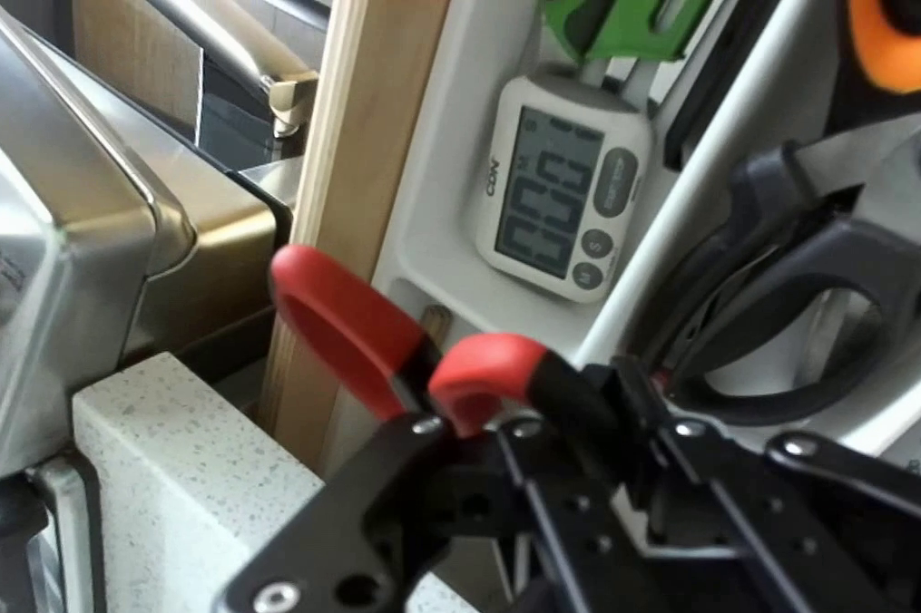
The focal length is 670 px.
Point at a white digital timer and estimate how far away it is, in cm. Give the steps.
Pixel: (572, 134)
Edges: (527, 281), (587, 85)
Apparent span = √((587 − 527)² + (281 − 85)²) = 205 px
Real span ≈ 8.2 cm
Distance from the camera = focal length × real span ÷ apparent span = 670 × 8.2 ÷ 205 = 26.8 cm
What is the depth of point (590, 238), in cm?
26.0
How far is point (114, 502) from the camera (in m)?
0.259
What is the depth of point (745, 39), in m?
0.216
